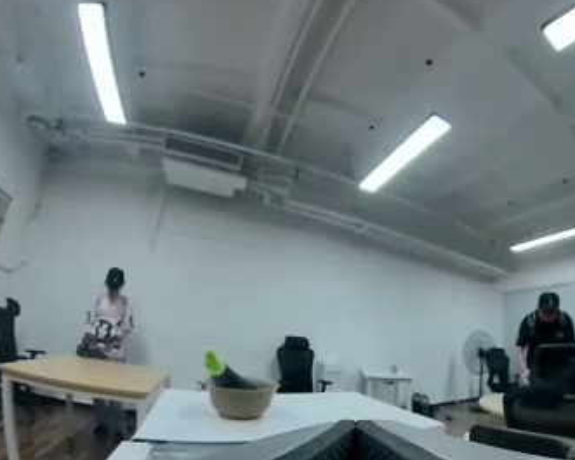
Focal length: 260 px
### Could you estimate how far the spot at <334, 332> is from the camera? Answer in meters. No need to be exact.
3.6m

### Report the point-to-point distance between the spot at <469, 233> and the spot at <523, 243>. Answer in meters. No need to be exact.
1.4m

### What distance separates the spot at <523, 243> from the camera? Answer in meters. No need to be exact.
3.6m

### Looking at this photo, what's the depth of the spot at <350, 261>? Answer in meters. No need to be exact.
4.1m

### Which is nearer to us in this shot, the spot at <535, 120> or the spot at <442, 295>?
the spot at <535, 120>

### Tell me if the spot at <469, 233> is beyond 10m from the camera. Yes or no?
no

### How far off is the spot at <323, 363> from whoever took this picture? Answer in meters. No need to be exact.
3.2m

